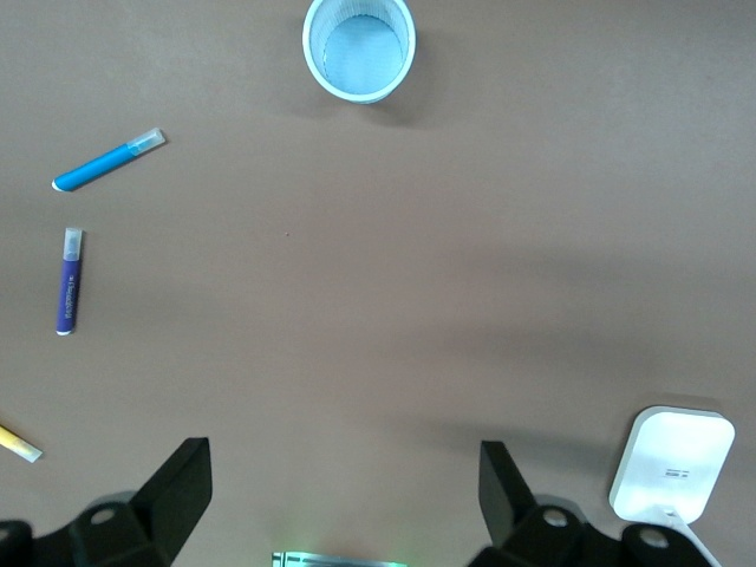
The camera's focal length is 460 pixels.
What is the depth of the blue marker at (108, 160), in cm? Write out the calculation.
True size ≈ 13.2 cm
Edges: (54, 188), (162, 134)
Size in pixels = √((162 − 54)² + (188 − 134)²) = 121 px
Depth = focal length × true size ÷ size in pixels = 460 × 13.2 ÷ 121 = 50.2 cm
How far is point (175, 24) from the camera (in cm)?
44.3
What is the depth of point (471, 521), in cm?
62.6
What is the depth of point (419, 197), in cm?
49.2
